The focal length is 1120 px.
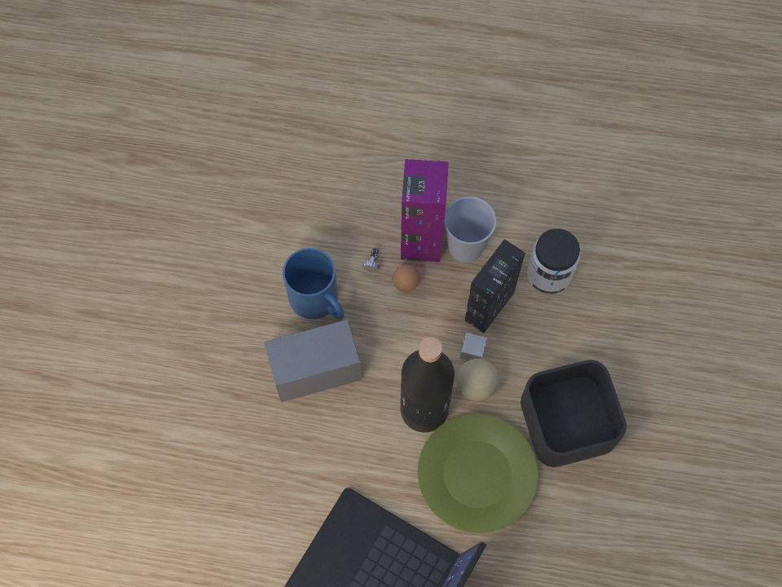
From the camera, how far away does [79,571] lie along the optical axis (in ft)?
5.481

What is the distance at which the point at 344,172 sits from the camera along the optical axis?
191.7 cm

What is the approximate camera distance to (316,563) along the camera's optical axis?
166.3 centimetres

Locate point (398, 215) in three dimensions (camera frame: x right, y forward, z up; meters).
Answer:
(0.013, 1.887, 0.132)

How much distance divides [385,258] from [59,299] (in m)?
0.540

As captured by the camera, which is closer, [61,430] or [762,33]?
[61,430]

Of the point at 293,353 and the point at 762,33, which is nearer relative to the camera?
the point at 293,353

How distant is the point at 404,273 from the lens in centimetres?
179.9

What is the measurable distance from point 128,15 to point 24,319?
0.604m

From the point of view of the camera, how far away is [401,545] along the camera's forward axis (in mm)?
1673

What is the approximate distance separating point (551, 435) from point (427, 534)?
0.249 m

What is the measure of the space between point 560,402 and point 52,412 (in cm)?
80.1

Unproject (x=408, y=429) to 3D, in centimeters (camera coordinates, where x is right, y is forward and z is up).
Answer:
(2.7, 175.1, -21.3)

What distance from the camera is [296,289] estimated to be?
6.016ft

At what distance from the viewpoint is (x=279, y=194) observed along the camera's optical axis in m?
1.902

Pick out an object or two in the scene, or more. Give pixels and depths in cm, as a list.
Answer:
- plate [477,473]: 172.1 cm
- box [494,285]: 165.9 cm

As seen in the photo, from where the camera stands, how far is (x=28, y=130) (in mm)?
1948

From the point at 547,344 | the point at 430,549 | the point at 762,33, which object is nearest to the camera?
the point at 430,549
